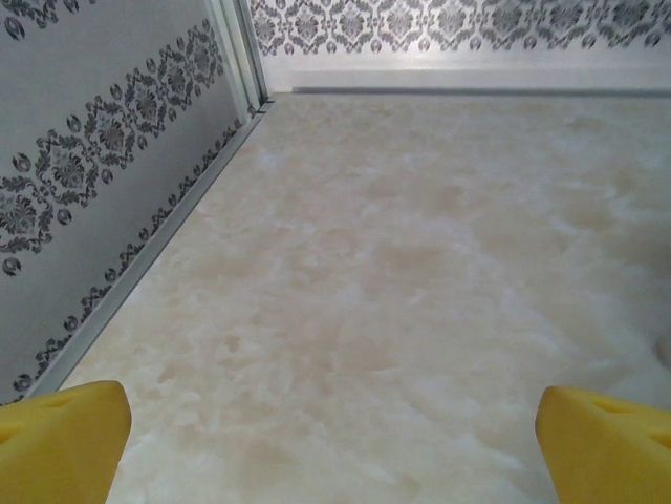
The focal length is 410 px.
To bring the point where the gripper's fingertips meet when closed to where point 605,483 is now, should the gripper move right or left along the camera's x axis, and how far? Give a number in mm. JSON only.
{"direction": "right", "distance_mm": 49}

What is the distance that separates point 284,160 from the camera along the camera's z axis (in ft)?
1.467

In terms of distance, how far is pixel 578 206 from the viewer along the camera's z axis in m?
0.340

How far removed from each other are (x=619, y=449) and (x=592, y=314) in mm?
236

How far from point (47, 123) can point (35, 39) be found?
6.2cm

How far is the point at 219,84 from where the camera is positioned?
0.552 metres

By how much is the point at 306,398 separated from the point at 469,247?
17.1 centimetres

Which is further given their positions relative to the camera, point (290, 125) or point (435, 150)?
point (290, 125)

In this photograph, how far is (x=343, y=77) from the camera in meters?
0.559

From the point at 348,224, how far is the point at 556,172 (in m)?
0.196

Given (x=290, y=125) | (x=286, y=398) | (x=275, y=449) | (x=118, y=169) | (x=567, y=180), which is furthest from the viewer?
(x=290, y=125)

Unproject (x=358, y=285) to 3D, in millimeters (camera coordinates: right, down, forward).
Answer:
(22, 23, 315)

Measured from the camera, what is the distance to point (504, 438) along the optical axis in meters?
0.225

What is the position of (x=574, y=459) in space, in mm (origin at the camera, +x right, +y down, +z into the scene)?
(49, 41, 82)

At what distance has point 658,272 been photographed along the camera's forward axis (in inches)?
11.22

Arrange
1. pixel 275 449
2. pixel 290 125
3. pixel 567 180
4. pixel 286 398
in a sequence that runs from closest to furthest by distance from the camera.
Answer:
pixel 275 449, pixel 286 398, pixel 567 180, pixel 290 125

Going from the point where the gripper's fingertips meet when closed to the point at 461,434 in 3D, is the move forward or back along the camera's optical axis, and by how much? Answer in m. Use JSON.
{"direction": "forward", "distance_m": 0.136}

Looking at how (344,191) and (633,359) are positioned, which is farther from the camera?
(344,191)

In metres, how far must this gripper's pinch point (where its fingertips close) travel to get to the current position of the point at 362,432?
0.161

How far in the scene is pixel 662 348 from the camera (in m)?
0.246

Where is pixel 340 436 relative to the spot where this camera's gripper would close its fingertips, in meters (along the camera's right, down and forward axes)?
(0.006, 0.071, 0.145)

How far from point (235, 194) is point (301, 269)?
0.131m

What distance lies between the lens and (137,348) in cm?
30.1

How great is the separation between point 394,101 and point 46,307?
42.6cm

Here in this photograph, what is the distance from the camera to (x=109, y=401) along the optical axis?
8.8 centimetres

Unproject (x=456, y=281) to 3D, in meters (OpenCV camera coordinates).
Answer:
(0.094, 0.019, 0.304)

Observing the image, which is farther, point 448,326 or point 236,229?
point 236,229
